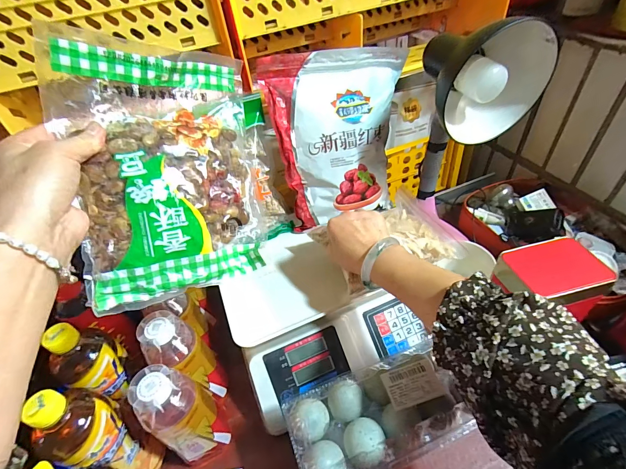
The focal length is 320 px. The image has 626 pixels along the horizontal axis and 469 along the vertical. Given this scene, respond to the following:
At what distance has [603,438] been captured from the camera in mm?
174

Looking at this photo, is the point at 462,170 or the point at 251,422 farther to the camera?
the point at 462,170

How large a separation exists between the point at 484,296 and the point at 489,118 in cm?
28.6

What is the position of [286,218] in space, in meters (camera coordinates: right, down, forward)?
(-0.047, -0.028, 0.559)

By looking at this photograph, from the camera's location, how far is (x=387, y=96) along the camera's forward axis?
476 mm

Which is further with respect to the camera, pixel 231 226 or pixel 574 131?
pixel 574 131

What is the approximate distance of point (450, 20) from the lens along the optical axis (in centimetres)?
61.7

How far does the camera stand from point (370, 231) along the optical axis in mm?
394

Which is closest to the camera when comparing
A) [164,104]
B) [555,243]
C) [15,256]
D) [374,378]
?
[15,256]

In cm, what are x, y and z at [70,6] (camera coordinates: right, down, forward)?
(-26.0, -24.5, 34.3)

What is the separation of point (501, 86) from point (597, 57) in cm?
23.2

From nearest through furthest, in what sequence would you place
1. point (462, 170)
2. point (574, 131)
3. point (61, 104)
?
point (61, 104) < point (574, 131) < point (462, 170)

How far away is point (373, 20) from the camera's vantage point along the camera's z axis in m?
0.563

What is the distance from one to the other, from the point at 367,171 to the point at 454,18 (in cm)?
37.1

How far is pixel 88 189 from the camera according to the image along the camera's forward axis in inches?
10.32

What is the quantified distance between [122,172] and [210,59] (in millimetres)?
144

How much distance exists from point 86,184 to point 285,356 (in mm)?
305

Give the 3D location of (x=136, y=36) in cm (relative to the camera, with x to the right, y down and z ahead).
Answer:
(-21.1, -23.7, 38.2)

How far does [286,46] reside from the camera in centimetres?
51.7

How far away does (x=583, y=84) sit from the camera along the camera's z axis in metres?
0.516

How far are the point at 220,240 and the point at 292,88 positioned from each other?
26.0 centimetres

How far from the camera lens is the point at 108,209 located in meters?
0.265

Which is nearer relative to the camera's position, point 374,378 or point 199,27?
point 374,378
